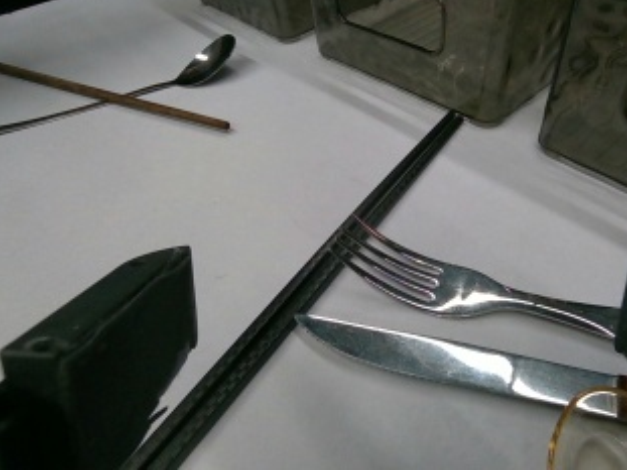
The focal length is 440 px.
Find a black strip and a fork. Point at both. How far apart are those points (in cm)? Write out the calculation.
Black strip: at (184, 428), depth ≈ 14.2 cm
Fork: at (440, 287), depth ≈ 16.7 cm
Offset across the image ≈ 9.8 cm
Depth offset = 16.7 - 14.2 = 2.5 cm
Total distance = √(offset across the image² + depth offset²) = √(9.8² + 2.5²) = 10.1 cm
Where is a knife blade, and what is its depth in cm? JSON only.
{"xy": [436, 360], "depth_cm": 14.6}
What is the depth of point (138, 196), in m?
0.227
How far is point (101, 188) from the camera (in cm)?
23.5
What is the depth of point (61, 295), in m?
0.187
